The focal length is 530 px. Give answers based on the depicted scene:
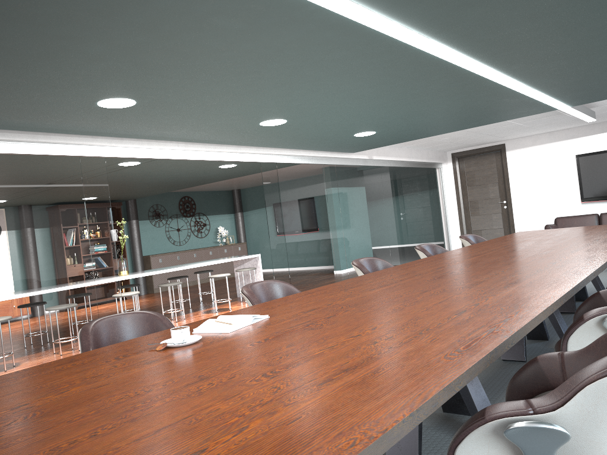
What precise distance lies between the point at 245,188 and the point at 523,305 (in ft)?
40.0

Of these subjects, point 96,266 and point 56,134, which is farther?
point 96,266

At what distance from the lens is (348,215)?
7584 mm

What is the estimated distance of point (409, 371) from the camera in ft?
4.01

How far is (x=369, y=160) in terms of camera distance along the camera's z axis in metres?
8.15

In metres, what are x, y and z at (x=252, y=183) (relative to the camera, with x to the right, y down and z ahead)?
(-1.22, -1.06, 12.61)

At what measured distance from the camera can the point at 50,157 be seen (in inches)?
167

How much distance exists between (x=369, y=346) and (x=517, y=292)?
900 mm

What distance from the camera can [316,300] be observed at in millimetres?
2543

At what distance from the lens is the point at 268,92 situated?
3.71 m

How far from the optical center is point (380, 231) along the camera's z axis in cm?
827

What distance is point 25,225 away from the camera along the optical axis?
4049mm

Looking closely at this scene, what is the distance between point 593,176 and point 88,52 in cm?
851

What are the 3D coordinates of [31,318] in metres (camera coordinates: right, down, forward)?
(-2.08, 0.70, 4.03)

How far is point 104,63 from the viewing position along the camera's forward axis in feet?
8.99

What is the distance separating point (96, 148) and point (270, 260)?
9.10 meters

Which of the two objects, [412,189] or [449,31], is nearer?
[449,31]

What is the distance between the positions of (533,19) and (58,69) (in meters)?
2.54

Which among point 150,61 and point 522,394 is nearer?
point 522,394

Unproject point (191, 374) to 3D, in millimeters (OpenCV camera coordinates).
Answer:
(-304, 398, 1421)

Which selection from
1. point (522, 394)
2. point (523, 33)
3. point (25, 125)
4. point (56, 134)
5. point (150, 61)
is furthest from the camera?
point (56, 134)

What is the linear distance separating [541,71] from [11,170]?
13.5ft

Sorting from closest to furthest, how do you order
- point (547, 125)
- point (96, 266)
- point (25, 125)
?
point (25, 125) → point (96, 266) → point (547, 125)
